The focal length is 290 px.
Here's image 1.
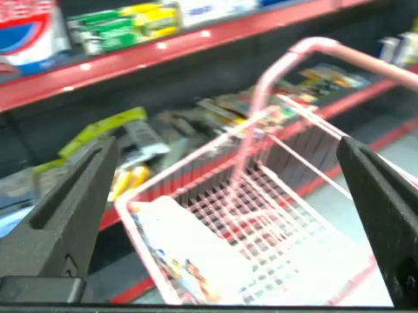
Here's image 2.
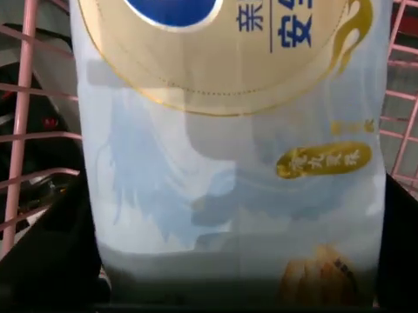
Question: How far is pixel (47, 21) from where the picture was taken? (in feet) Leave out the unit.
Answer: 2.4

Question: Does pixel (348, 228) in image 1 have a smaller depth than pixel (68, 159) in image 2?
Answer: no

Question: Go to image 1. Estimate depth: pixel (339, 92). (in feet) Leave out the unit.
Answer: 3.8

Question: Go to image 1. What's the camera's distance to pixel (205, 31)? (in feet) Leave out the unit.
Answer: 2.0

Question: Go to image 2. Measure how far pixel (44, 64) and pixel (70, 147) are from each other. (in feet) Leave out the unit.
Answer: 0.6

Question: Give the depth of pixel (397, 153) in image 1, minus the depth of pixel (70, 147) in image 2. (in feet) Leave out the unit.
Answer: 3.1

